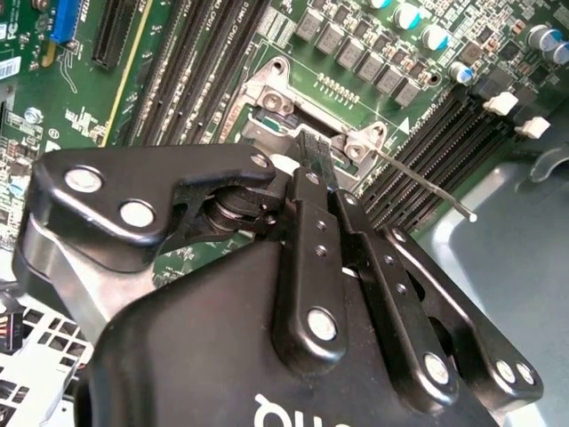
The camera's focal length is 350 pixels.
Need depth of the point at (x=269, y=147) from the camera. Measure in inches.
6.5 in
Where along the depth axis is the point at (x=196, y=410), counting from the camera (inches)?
2.0 in
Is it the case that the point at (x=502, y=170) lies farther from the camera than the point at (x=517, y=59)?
yes
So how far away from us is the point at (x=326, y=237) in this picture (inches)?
3.7 in
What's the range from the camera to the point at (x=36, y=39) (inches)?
5.4 in
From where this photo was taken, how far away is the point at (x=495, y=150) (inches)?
6.8 in
